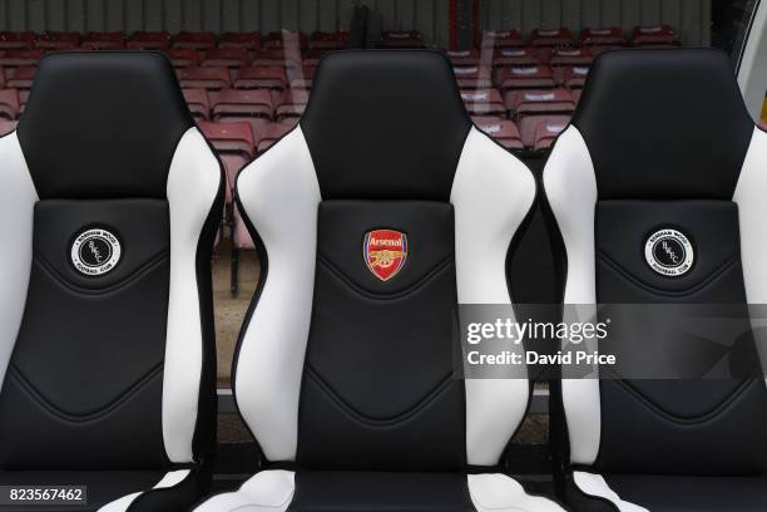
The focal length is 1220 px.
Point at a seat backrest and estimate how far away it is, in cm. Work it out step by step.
Location: (380, 272)
Opposite edges: (365, 468), (391, 54)
Apparent span = √((391 - 365)² + (468 - 54)²) = 415 px
Real span ≈ 76.1 cm
Depth = focal length × real span / apparent span = 1220 × 76.1 / 415 = 223.7 cm
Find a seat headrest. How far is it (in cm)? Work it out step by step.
Location: (664, 124)
Opposite edges: (579, 104), (748, 143)
Apparent span = √((748 - 579)² + (143 - 104)²) = 173 px
Real span ≈ 32.1 cm
Depth = focal length × real span / apparent span = 1220 × 32.1 / 173 = 226.4 cm
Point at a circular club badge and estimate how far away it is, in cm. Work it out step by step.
Location: (669, 252)
Opposite edges: (647, 239), (691, 266)
Apparent span = √((691 - 647)² + (266 - 239)²) = 52 px
Real span ≈ 9.6 cm
Depth = focal length × real span / apparent span = 1220 × 9.6 / 52 = 225.2 cm
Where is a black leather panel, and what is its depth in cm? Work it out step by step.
Location: (384, 346)
Opposite edges: (381, 467), (386, 203)
Apparent span = √((386 - 381)² + (467 - 203)²) = 264 px
Real span ≈ 48.2 cm
Depth = focal length × real span / apparent span = 1220 × 48.2 / 264 = 222.7 cm
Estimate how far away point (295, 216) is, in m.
2.23
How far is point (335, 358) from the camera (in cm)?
224.2
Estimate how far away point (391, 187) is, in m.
2.28
